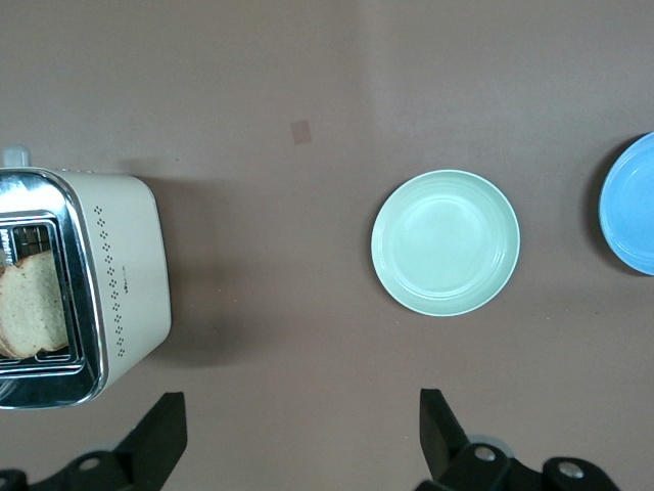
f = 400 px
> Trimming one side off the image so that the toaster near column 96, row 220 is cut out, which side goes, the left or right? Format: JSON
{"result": "left"}
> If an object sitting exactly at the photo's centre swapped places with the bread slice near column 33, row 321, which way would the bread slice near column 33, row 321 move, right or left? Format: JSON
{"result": "right"}
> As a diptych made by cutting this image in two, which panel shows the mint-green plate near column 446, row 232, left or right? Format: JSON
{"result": "right"}
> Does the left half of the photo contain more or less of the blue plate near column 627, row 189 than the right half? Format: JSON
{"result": "less"}
